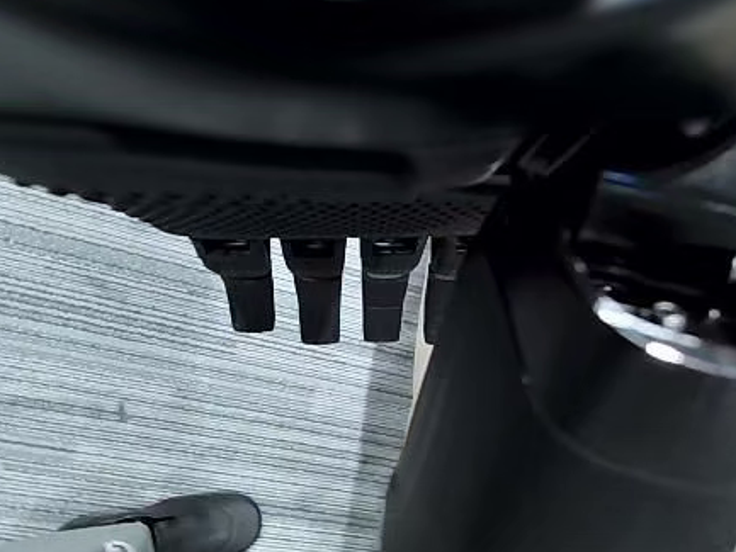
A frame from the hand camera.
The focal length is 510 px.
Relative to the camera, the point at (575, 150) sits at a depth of 6.2 cm.
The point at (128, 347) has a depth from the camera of 56.7 cm.
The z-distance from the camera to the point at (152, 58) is 5.3 cm.
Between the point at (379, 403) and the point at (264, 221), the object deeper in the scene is the point at (379, 403).
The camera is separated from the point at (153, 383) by 56.8 cm.
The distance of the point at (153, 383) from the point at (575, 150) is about 58.4 cm.
